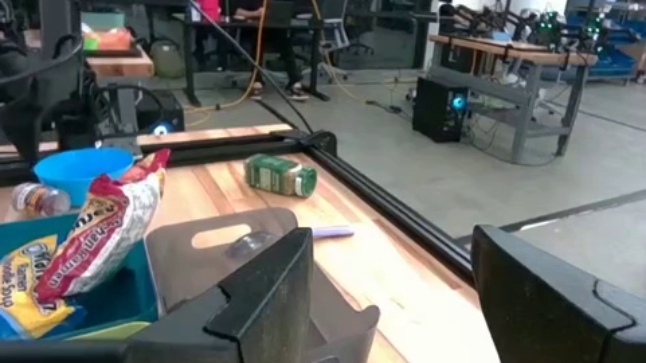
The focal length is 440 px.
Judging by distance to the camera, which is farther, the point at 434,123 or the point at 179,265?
the point at 434,123

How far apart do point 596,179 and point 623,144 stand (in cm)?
111.5

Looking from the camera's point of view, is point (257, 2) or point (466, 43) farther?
point (257, 2)

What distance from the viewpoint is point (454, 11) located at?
133.26 inches

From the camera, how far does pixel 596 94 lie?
5.168 m

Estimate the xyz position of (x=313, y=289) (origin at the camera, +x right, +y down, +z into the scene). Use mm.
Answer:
(-8, 101, 414)

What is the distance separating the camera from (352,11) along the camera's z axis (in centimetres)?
509.0

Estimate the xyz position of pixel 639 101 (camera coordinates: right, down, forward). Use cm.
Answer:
(384.2, -97.0, 496.0)

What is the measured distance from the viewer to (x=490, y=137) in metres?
3.443

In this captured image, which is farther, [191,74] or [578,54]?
[191,74]

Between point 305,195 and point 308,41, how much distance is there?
4.412m

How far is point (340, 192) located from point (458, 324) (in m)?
0.312

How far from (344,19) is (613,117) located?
3.176 meters

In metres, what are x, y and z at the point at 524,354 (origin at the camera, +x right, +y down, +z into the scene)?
(0.038, 0.032, 0.079)

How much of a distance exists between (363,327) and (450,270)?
0.229m

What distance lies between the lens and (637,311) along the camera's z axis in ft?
0.199

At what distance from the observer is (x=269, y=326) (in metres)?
0.072

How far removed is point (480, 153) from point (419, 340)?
3.206 m

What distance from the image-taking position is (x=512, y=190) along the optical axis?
9.070 feet

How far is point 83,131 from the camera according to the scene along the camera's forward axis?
26.48 inches

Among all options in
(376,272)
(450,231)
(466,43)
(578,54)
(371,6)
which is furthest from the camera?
(371,6)

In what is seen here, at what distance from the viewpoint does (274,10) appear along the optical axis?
409.7 cm

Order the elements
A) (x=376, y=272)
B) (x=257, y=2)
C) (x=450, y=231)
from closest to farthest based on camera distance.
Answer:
(x=376, y=272) → (x=450, y=231) → (x=257, y=2)
